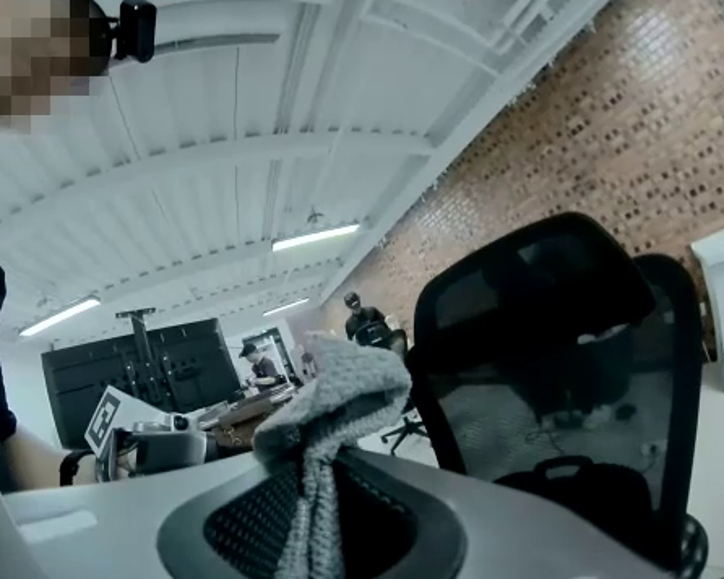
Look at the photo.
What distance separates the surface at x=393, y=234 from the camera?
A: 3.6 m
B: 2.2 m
A: 3.6 m
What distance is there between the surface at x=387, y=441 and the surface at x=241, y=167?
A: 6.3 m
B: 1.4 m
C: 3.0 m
C: 3.0 m
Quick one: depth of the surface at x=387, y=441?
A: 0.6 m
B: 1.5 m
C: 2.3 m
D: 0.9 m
C: 2.3 m
